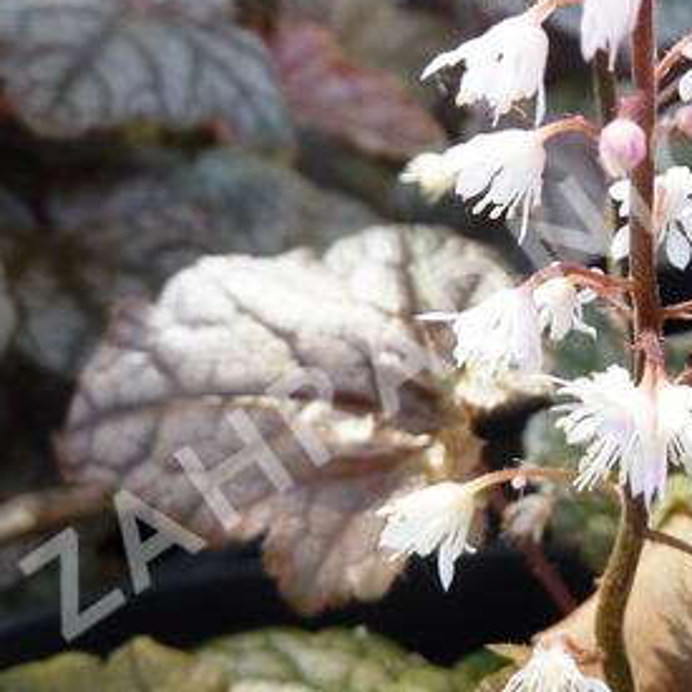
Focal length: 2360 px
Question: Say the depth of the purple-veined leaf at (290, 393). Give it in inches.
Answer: 15.0 in

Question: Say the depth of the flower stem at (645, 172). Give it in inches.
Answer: 11.8 in

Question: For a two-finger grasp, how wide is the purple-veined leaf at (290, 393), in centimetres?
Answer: 7.7 cm

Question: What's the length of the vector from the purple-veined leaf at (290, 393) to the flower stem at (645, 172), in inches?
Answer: 4.1 in

